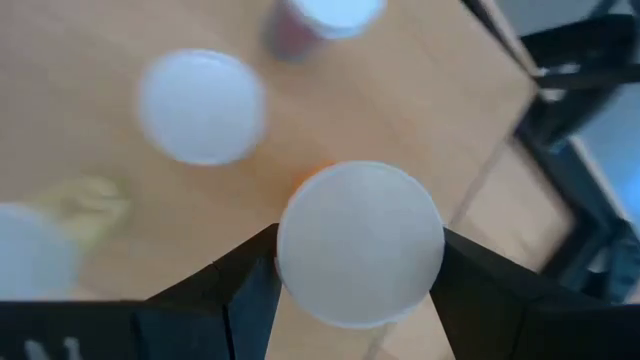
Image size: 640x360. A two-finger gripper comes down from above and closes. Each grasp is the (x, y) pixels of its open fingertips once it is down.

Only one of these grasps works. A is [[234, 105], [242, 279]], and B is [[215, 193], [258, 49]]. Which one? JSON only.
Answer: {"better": "B", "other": "finger_hits_object"}

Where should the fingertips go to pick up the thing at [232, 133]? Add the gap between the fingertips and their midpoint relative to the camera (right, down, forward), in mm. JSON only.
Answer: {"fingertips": [[162, 175], [250, 50]], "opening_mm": 48, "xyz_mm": [-37, -22, 102]}

